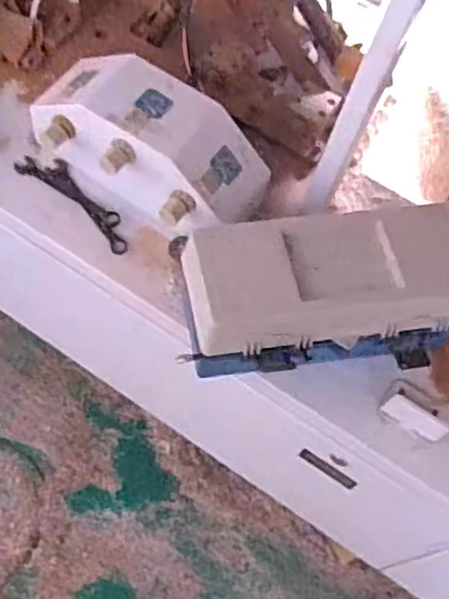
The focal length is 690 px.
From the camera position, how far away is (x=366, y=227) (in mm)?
873

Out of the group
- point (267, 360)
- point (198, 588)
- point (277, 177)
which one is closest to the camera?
point (267, 360)

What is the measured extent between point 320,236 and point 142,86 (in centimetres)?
32.2

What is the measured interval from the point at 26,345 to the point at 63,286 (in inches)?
7.90

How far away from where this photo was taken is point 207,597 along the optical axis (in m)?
1.317

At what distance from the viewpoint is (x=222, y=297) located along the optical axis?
801 mm

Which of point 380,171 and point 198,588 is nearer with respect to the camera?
point 380,171

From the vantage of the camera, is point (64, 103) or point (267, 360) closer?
point (267, 360)

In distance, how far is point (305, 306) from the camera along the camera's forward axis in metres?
0.839

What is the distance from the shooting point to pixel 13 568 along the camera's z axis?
50.51 inches

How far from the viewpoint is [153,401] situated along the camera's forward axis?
1416mm

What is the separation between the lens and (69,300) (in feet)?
4.535

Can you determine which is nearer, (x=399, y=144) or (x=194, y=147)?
(x=194, y=147)

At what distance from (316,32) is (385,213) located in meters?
0.315

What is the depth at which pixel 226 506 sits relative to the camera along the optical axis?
1392mm

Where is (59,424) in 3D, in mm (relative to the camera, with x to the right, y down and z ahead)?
(-351, 264, 1418)

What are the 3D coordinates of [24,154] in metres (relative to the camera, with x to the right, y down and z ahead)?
(-0.305, -0.219, 1.040)

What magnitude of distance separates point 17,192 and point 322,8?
558 millimetres

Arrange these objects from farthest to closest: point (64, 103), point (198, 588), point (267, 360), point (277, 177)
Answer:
point (198, 588), point (277, 177), point (64, 103), point (267, 360)

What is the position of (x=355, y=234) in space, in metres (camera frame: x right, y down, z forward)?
(0.158, -0.078, 0.870)

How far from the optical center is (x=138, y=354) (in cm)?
139.8

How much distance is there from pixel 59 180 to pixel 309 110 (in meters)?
0.405

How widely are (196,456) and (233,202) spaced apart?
652 millimetres
